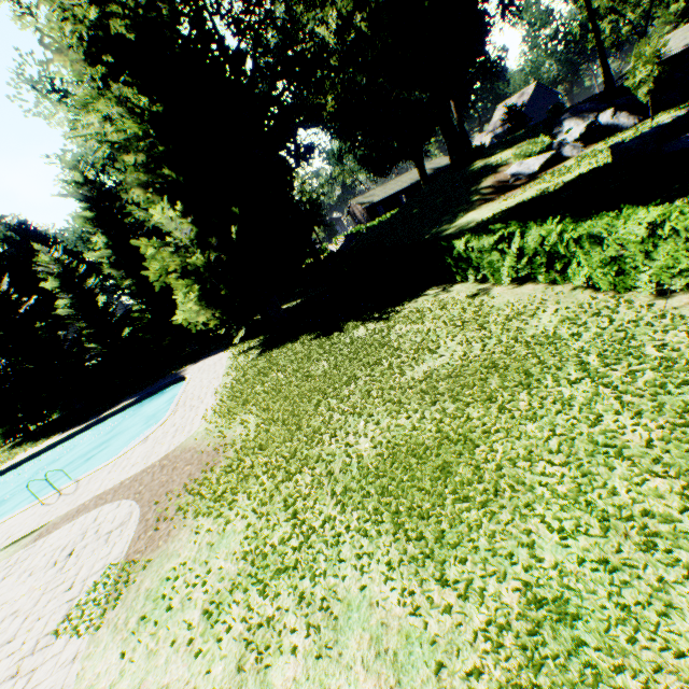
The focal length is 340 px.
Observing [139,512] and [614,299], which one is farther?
[139,512]

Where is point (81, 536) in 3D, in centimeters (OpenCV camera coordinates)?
(-700, 511, 916)

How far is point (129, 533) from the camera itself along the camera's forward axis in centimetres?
823

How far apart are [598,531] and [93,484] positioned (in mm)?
14623

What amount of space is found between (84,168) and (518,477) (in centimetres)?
3959

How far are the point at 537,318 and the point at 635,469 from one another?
192 inches

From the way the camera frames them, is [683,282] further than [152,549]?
No

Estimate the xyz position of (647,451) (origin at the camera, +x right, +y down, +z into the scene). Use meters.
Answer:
(3.91, 1.38, 4.45)

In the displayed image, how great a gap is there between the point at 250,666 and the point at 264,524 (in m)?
2.21

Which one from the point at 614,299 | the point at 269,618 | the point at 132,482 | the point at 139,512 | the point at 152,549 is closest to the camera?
the point at 269,618

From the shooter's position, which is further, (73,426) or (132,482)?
(73,426)

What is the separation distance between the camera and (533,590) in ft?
12.0

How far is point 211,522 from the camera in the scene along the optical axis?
720 centimetres

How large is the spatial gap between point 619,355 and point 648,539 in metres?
3.68

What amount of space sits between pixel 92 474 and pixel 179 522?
8.17 meters

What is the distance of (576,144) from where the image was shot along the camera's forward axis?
1046 inches

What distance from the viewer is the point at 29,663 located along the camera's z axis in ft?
19.5

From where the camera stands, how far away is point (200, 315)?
1967cm

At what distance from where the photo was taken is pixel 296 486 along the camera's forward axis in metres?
7.00

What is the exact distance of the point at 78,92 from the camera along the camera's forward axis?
55.7ft

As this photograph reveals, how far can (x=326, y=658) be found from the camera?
156 inches

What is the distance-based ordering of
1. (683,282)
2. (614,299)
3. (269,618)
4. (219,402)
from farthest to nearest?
(219,402) > (614,299) > (683,282) > (269,618)

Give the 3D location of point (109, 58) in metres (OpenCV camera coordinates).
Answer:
(-9.13, -11.10, 13.38)
